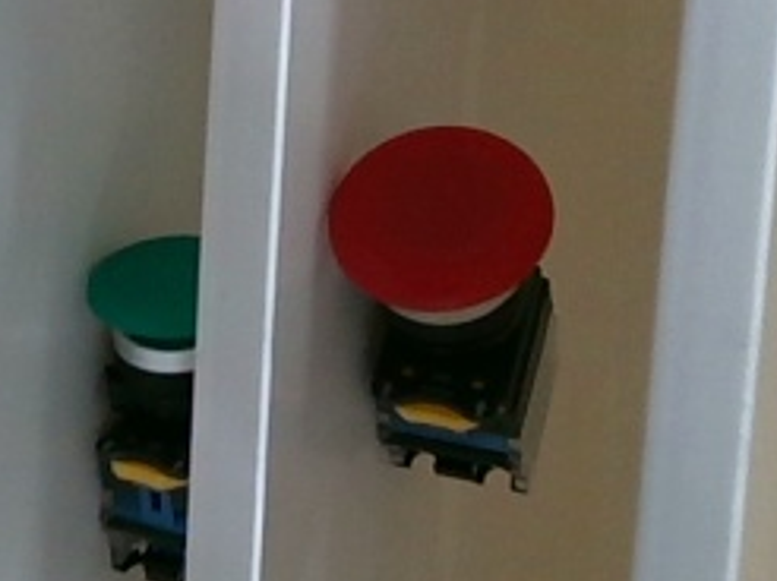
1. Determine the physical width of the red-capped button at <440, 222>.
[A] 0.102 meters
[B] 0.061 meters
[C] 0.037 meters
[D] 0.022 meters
C
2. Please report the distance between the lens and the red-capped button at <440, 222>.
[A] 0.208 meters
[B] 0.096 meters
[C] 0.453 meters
A
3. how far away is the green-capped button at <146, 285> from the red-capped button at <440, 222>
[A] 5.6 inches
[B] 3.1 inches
B
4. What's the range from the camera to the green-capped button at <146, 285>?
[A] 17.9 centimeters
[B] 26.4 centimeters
B
